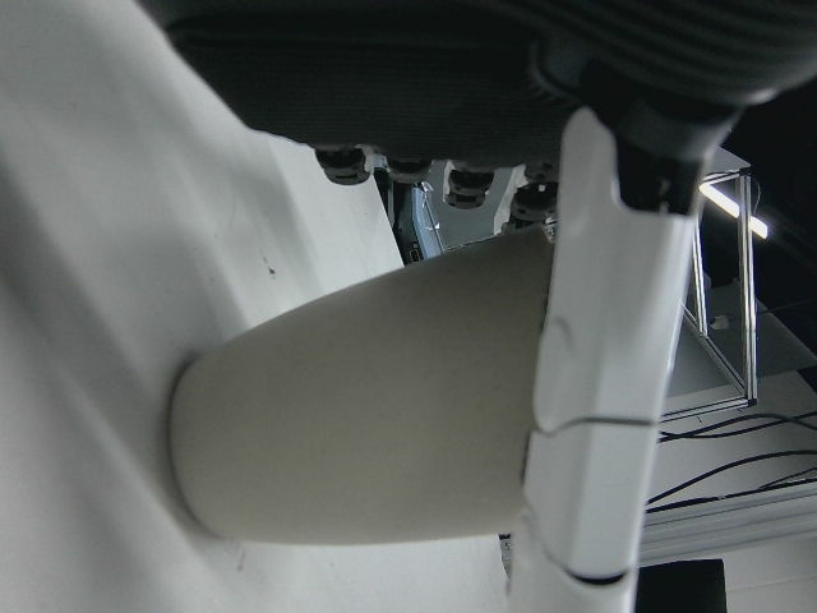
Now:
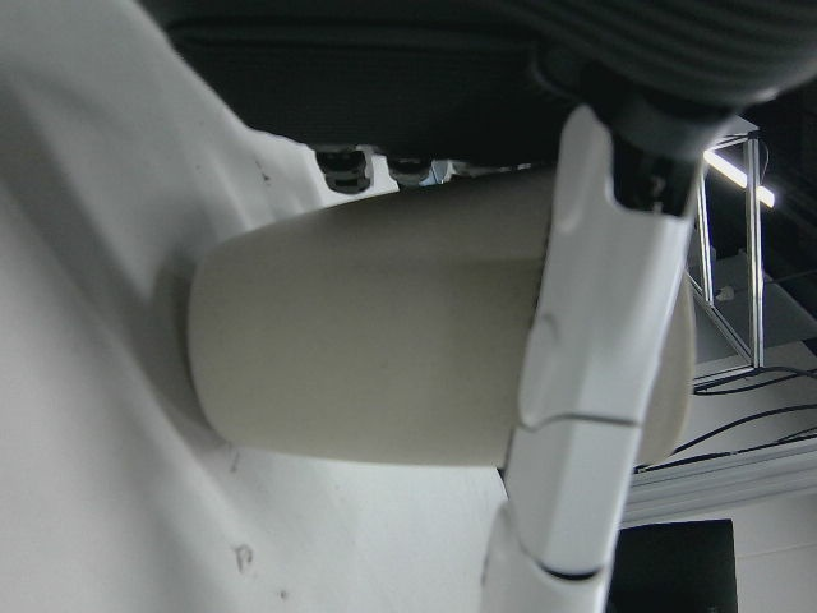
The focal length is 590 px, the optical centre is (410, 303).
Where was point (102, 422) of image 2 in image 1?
[131, 547]
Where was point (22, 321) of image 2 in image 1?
[68, 469]
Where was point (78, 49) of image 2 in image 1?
[113, 202]
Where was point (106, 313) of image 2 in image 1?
[135, 444]
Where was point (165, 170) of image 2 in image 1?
[184, 294]
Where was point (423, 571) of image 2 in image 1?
out of view
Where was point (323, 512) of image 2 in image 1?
[319, 592]
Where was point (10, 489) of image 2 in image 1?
out of view
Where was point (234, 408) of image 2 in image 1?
[243, 521]
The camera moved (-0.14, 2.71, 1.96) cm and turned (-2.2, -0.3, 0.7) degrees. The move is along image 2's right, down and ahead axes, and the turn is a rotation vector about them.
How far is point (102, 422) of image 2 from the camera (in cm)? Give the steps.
In image 1: (131, 547)
Lens distortion: small
Corrected for the turn = (131, 547) rotated by (2.2, 0.3, -0.7) degrees = (142, 524)
Parallax in y = 524 - 422 = 102 px
Pixels from centre = 524 - 303 = 221 px
Depth = (focal length · move down - pixels from centre · move ahead) / parallax = (590 · 2.71 - 221 · 1.96) / 102 = (1598.9 - 433.16) / 102 = 1165.74 / 102 = 11.4 cm
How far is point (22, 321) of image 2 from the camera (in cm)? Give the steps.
In image 1: (68, 469)
Lens distortion: small
Corrected for the turn = (68, 469) rotated by (2.2, 0.3, -0.7) degrees = (77, 448)
Parallax in y = 448 - 321 = 127 px
Pixels from centre = 448 - 303 = 145 px
Depth = (focal length · move down - pixels from centre · move ahead) / parallax = (590 · 2.71 - 145 · 1.96) / 127 = (1598.9 - 284.2) / 127 = 1314.7 / 127 = 10.4 cm
